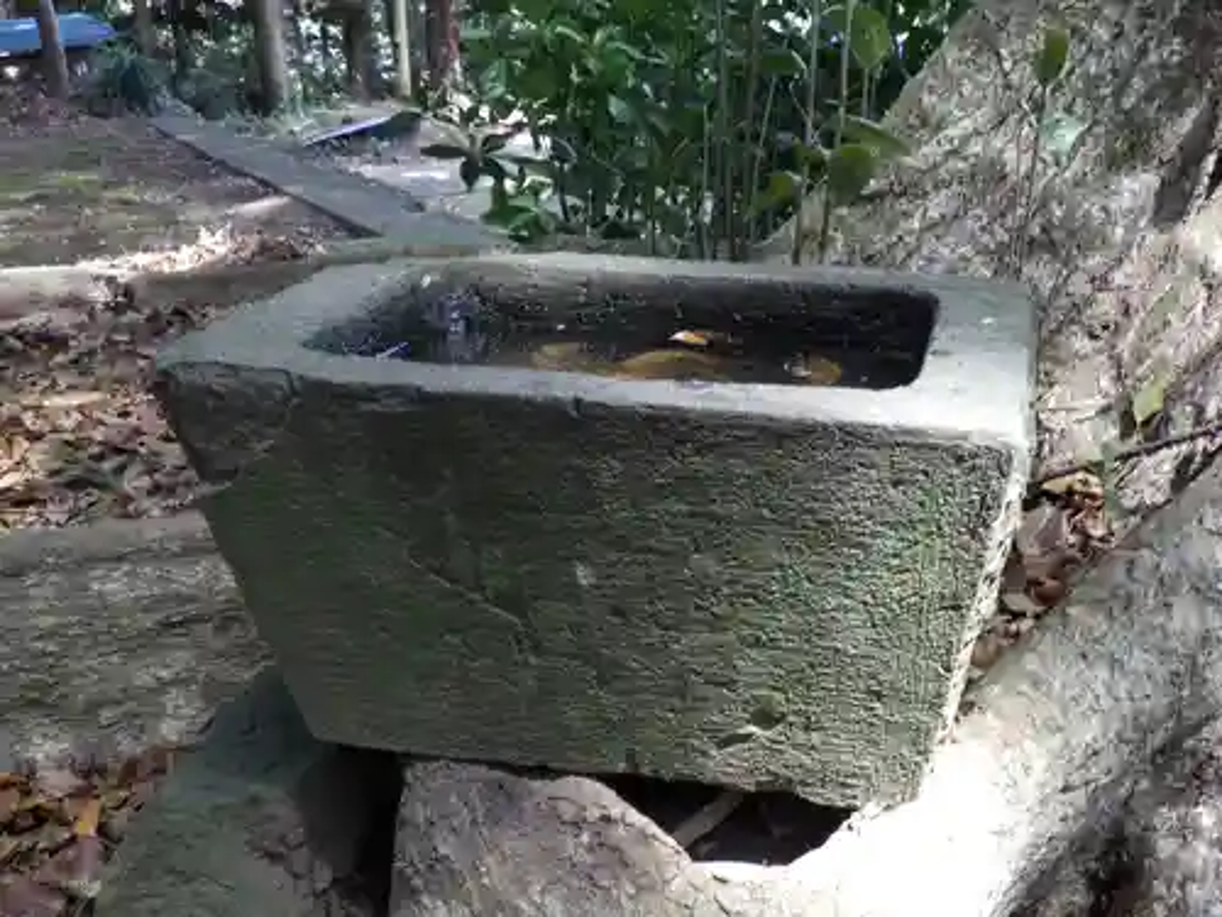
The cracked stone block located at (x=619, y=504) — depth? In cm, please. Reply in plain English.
The estimated depth of the cracked stone block located at (x=619, y=504) from the camera is 163 cm.

